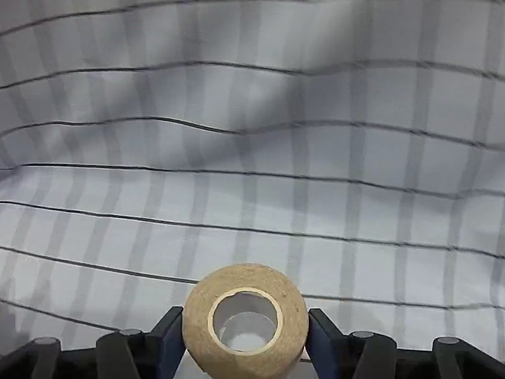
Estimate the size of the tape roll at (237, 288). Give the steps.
Actual span ≈ 4.1 cm
Edges: (207, 372), (284, 275)
Span in the image = √((284 - 207)² + (372 - 275)²) = 124 px
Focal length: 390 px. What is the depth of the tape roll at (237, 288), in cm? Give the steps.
Depth = focal length · actual span / span in the image = 390 · 4.1 / 124 = 12.9 cm
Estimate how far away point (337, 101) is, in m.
0.170
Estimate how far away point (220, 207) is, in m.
0.245
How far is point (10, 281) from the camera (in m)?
0.243
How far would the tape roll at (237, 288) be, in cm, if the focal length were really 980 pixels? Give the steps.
Depth = focal length · actual span / span in the image = 980 · 4.1 / 124 = 32.4 cm
